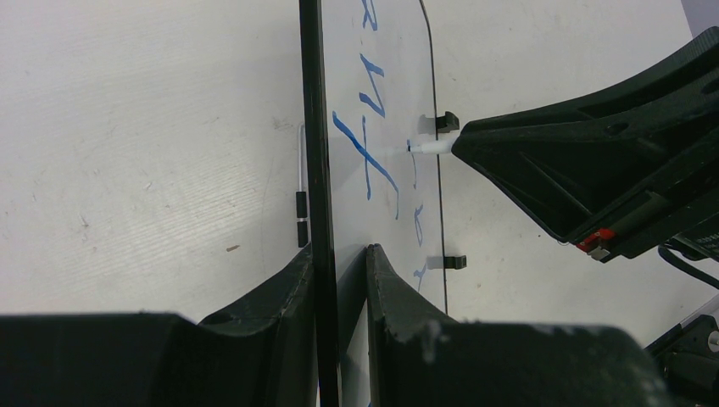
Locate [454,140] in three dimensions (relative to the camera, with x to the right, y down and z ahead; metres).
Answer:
(0.058, -0.041, 0.220)

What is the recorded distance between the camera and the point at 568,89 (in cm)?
46.9

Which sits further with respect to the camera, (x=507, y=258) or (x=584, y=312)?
(x=584, y=312)

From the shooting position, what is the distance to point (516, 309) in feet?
1.433

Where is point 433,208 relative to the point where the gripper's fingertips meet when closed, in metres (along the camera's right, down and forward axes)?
(0.076, -0.017, 0.193)

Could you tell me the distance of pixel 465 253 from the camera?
419 millimetres

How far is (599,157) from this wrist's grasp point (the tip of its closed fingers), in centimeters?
12.8

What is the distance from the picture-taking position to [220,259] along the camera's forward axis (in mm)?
345

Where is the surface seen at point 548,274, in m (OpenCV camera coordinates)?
(0.236, 0.082, 0.452)

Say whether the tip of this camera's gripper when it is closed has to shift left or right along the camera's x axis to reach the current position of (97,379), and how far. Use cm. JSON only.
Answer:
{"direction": "left", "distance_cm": 1.7}

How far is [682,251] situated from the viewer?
19.4 cm

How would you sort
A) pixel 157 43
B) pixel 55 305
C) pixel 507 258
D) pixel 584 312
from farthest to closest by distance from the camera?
pixel 584 312, pixel 507 258, pixel 157 43, pixel 55 305

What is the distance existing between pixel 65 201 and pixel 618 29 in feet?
2.232

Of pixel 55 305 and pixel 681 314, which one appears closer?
pixel 55 305

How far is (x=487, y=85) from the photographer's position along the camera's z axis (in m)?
0.434

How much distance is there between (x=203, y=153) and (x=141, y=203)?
0.234 ft

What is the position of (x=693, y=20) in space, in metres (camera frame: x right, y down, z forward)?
(0.498, -0.277, 0.538)

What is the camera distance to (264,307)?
8.1 cm

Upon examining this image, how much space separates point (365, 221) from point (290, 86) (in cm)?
26.6

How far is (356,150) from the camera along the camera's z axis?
14.3cm

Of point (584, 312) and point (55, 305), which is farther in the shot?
point (584, 312)

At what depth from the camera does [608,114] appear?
7.07 inches

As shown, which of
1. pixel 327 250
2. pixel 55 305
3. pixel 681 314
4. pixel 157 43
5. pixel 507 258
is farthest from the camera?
pixel 681 314

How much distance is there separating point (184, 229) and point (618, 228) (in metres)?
0.329

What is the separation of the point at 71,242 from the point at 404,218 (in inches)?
11.41

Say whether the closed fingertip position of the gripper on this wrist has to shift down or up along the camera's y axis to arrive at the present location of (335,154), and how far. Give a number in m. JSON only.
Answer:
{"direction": "up", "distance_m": 0.035}

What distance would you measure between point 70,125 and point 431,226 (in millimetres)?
327
